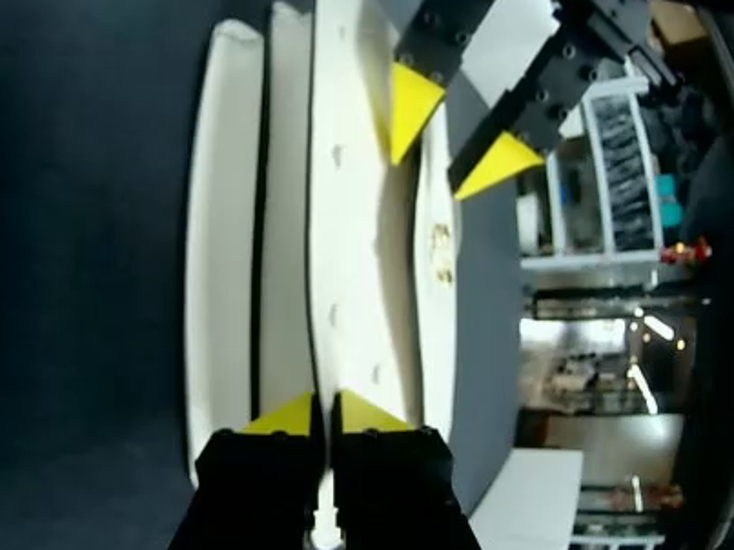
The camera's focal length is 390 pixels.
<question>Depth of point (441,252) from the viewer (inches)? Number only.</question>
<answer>6.9</answer>
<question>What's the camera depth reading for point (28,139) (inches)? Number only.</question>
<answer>2.9</answer>
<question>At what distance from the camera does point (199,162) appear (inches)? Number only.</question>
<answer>5.0</answer>
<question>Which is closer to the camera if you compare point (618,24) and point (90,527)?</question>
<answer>point (90,527)</answer>
